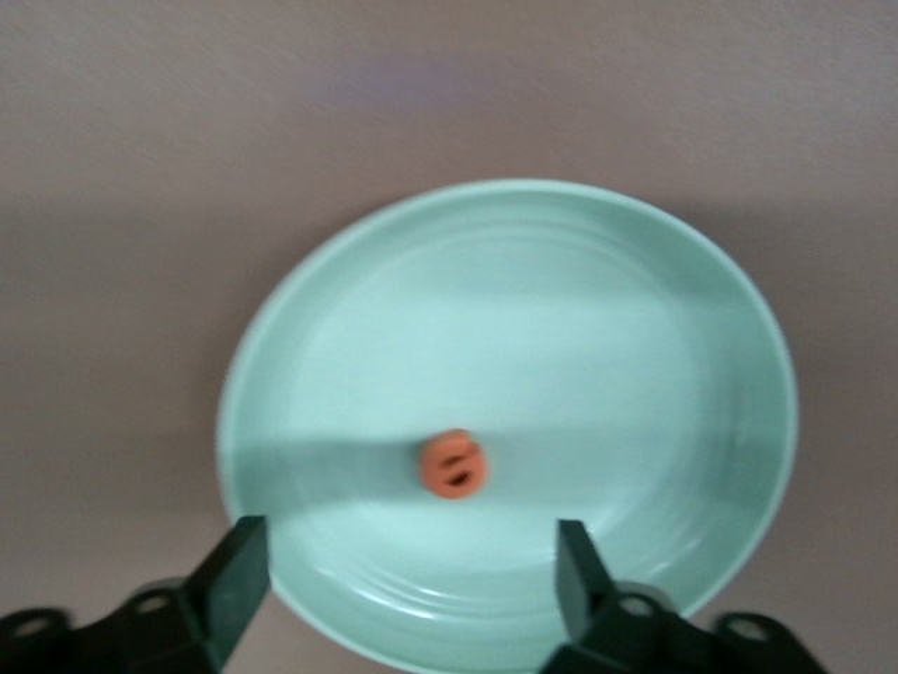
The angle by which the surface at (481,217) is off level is 43 degrees.
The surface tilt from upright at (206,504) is 90 degrees.
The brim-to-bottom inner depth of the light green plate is 2.2 centimetres.
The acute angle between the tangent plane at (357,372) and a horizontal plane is 4 degrees.
